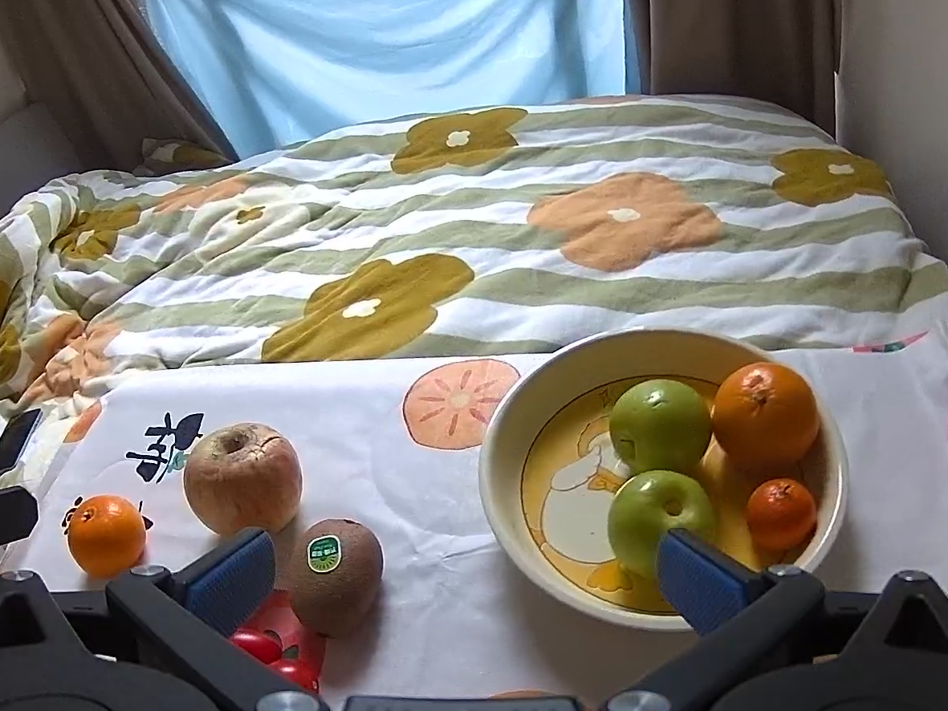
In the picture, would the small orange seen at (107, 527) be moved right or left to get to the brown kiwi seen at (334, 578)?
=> right
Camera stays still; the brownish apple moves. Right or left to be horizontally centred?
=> right
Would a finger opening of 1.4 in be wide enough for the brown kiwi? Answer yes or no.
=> no
